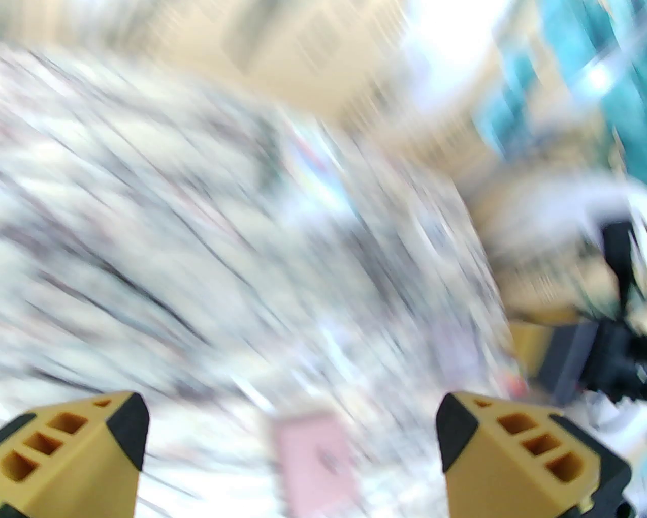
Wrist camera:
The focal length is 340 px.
[INFO] the surface at (x=327, y=348) camera depth (centimeters): 36.1
[INFO] the surface at (x=508, y=10) depth (from camera) (centimeters): 40.4
[INFO] the surface at (x=554, y=326) camera depth (centimeters): 17.0
[INFO] farther from camera (the surface at (x=359, y=286) vs the surface at (x=185, y=296)): surface at (x=359, y=286)
[INFO] the surface at (x=226, y=357) z distance from camera (centimeters): 28.9
[INFO] the surface at (x=554, y=326) ↔ the surface at (x=226, y=357) distance (centimeters): 26.6
